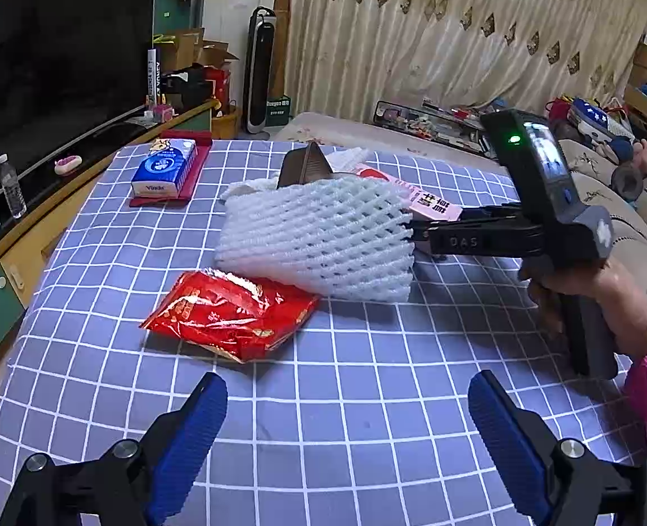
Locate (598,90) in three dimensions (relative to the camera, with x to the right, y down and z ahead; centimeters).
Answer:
(221.5, -149.7, 190.4)

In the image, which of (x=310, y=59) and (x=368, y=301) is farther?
(x=310, y=59)

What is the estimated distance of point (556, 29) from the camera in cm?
175.4

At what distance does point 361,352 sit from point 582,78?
10.155ft

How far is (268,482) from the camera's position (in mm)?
151

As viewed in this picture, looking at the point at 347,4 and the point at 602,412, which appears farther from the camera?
the point at 347,4

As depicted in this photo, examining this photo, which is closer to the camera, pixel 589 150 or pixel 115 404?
pixel 115 404

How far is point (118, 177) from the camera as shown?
0.350 metres

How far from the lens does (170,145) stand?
1.138ft

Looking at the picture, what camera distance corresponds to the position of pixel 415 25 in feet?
6.981

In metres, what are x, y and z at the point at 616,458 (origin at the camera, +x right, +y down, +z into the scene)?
(0.226, 0.146, 0.160)

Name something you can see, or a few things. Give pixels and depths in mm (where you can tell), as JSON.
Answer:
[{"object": "red wrapper", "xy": [229, 314], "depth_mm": 217}, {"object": "TV", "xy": [10, 86]}, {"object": "blue tissue pack", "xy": [164, 173], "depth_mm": 319}]

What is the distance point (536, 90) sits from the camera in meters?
2.160

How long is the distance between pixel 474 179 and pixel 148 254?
401 millimetres

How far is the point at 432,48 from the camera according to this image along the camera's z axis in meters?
2.233

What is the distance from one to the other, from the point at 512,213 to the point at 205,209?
0.909 ft

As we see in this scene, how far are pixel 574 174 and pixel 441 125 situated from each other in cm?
103.8

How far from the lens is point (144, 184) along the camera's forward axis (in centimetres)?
31.5
